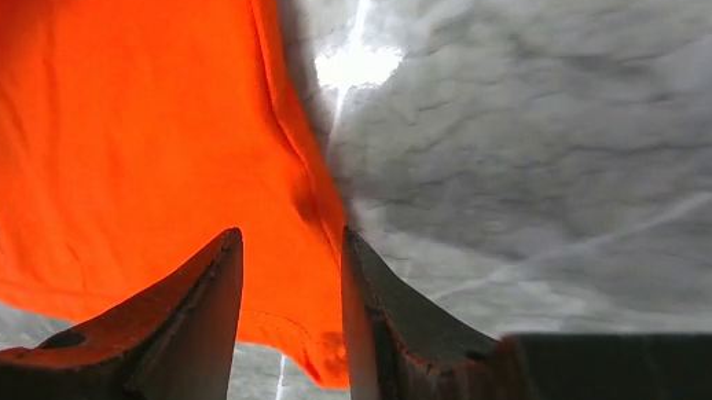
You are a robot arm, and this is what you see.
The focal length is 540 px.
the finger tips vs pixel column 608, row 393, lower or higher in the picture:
Higher.
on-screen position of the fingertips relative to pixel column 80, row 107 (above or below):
Below.
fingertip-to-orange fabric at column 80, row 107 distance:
4 inches.
